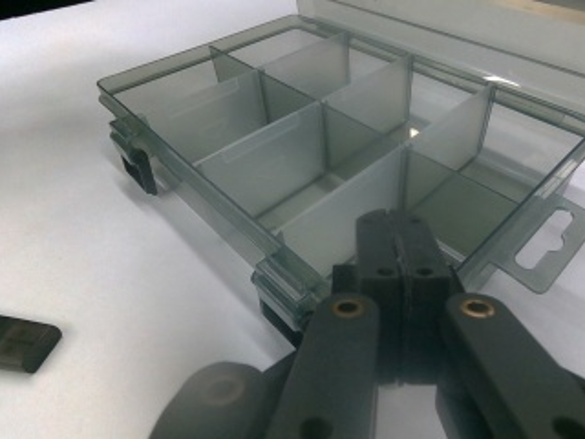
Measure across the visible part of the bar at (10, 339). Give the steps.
Physical size ≈ 1.7 cm
Endpoints: (6, 368), (14, 319)
Size in pixels = √((14 - 6)² + (368 - 319)²) = 50 px
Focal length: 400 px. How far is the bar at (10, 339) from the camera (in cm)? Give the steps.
Depth = focal length × physical size / size in pixels = 400 × 1.7 / 50 = 13.6 cm
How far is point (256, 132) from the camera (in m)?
0.16
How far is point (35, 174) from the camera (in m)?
0.21
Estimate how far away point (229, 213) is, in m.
0.13
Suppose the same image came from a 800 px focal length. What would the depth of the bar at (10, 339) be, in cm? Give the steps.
Depth = focal length × physical size / size in pixels = 800 × 1.7 / 50 = 27.2 cm
